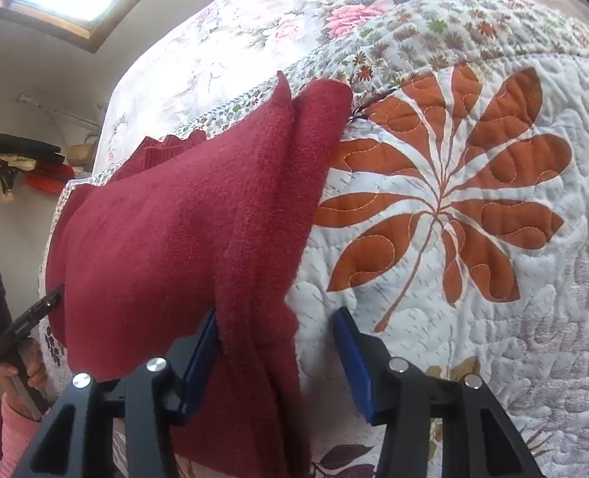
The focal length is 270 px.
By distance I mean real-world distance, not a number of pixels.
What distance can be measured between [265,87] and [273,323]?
30.2 cm

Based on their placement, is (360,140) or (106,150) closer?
(360,140)

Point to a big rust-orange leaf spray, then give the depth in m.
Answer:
(442,208), 0.111 m

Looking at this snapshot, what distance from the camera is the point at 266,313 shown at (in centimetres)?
10.0

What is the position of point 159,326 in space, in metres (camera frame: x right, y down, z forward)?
(-0.074, 0.048, 0.127)

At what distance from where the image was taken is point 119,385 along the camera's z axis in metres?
0.062

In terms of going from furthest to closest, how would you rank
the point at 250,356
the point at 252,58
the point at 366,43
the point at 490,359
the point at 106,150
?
the point at 106,150 → the point at 252,58 → the point at 366,43 → the point at 490,359 → the point at 250,356

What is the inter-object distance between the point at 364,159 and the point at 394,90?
2.67 inches

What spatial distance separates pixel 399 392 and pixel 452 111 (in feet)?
0.454

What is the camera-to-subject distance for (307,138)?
12.4cm

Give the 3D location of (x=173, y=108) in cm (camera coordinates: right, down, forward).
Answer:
(-34.3, -38.2, 64.4)

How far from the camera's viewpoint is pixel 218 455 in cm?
10.5

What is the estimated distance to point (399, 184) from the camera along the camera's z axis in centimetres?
11.3

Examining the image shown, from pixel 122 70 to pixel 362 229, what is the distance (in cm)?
237.6

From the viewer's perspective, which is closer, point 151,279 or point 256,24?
point 151,279

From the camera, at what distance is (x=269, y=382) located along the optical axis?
0.101 metres

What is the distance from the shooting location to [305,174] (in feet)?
0.391

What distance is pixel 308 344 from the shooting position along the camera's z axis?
0.114 meters
